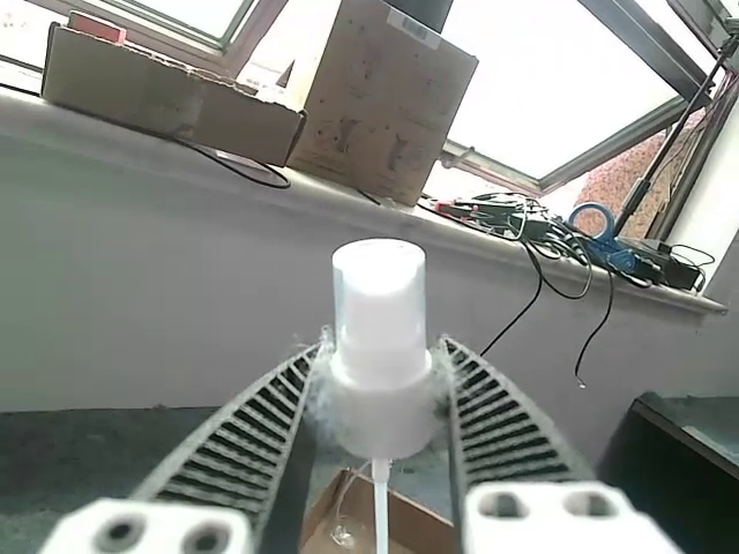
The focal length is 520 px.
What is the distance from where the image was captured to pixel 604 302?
0.96 metres

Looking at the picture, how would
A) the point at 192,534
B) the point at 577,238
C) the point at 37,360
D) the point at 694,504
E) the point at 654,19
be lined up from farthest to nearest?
the point at 694,504 > the point at 654,19 > the point at 577,238 > the point at 37,360 > the point at 192,534

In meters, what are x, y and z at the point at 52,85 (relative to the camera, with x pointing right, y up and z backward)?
(-0.247, 0.148, -0.407)

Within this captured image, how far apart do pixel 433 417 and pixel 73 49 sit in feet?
1.41

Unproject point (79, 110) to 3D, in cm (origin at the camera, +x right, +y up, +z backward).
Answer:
(-23.4, 13.3, -42.3)

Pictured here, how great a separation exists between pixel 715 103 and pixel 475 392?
1.34 metres

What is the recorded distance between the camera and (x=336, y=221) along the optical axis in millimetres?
592

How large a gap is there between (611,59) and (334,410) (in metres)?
1.22

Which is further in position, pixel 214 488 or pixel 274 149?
pixel 274 149

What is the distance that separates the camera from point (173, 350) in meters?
0.55

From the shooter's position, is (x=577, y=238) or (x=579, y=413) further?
(x=579, y=413)

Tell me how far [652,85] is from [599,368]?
0.64m

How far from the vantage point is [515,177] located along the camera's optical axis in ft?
4.40

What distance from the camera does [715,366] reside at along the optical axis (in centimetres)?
136.3

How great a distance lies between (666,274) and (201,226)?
969 mm

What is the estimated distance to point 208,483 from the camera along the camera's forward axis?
86 millimetres

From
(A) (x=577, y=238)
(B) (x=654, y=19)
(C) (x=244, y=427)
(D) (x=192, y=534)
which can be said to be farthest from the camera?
(B) (x=654, y=19)

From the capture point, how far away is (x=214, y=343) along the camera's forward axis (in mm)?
571

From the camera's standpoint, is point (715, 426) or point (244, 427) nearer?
point (244, 427)

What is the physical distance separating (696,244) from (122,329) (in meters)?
1.22

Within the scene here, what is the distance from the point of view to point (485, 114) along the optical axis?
1.23 m

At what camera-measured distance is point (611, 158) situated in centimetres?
130.4

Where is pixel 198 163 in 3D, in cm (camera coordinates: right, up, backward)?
(-15.7, 10.3, -48.1)
